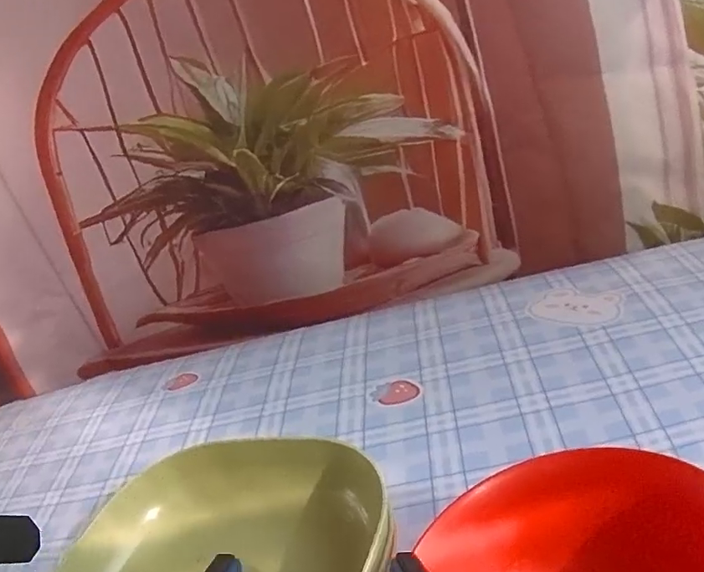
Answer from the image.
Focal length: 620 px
* **the point at (403,242) distance to camera:** 58.8 cm
* **the point at (421,77) farther than the point at (643,445) by:** 24.8 cm
* **lens-to-point at (511,397) distance:** 33.6 cm
* **dist the point at (643,445) to the point at (485,419):** 8.8 cm
* **camera-nearest of the point at (485,419) and the point at (226,365):** the point at (485,419)
* **the point at (418,185) camera range:** 56.7 cm
